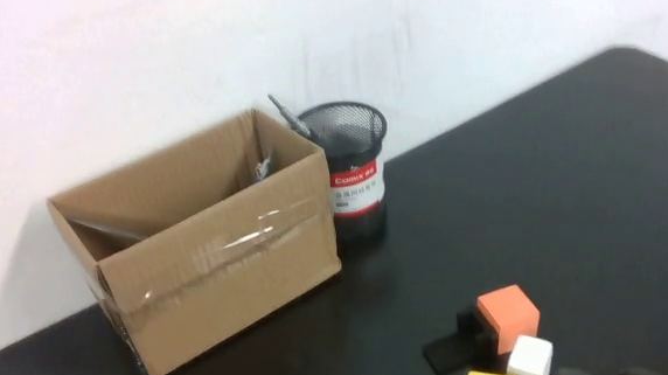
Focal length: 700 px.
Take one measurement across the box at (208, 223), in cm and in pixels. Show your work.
Real size ≈ 18.5 cm
Endpoints: (166, 147), (261, 318)
Size in pixels = sqrt((261 - 166)^2 + (318 - 147)^2) = 196 px
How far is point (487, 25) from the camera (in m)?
0.802
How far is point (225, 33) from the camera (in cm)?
66.0
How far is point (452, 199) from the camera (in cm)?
73.1
